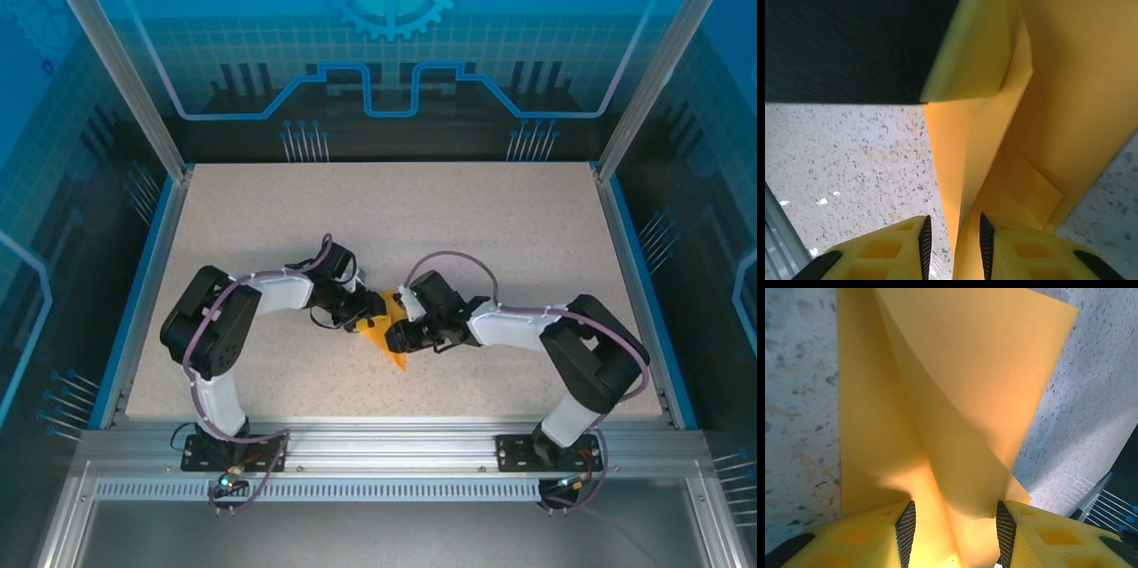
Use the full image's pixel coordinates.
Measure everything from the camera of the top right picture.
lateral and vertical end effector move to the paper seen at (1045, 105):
37mm right / 44mm up.
